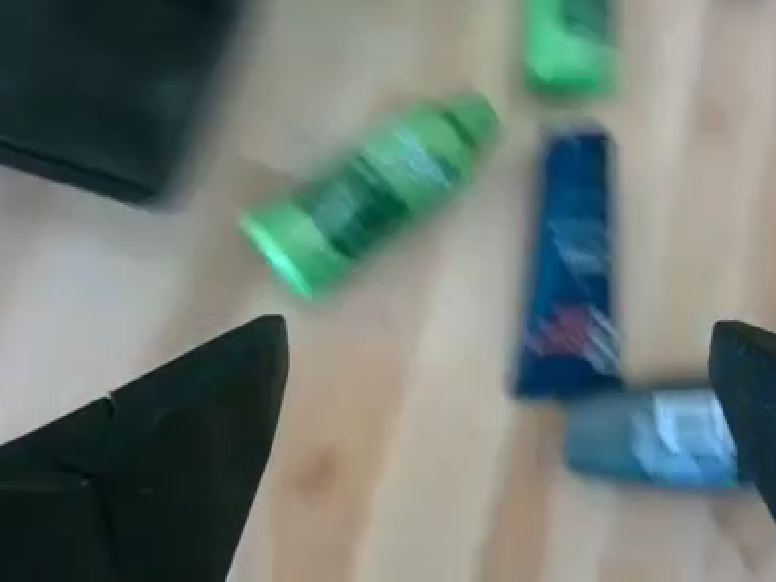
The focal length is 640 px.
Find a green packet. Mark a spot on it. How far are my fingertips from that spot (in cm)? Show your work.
Where the fingertips would meet: pixel (503, 345), depth ≈ 11.0 cm
Green packet: pixel (370, 198), depth ≈ 22.8 cm
Ahead = object depth - fingertip depth = 22.8 - 11.0 = 11.8 cm
Right of the fingertips ≈ -3.6 cm
Down from the fingertips ≈ -3.2 cm
Total distance = sqrt(ahead^2 + right^2 + down^2) = sqrt(11.8^2 + (-3.6)^2 + (-3.2)^2) = 12.7 cm
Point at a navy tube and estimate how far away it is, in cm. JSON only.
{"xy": [567, 269], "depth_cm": 25.5}
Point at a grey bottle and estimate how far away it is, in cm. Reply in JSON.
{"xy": [656, 436], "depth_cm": 24.2}
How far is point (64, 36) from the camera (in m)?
0.24
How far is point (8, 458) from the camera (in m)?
0.06
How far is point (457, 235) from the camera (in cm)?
29.3
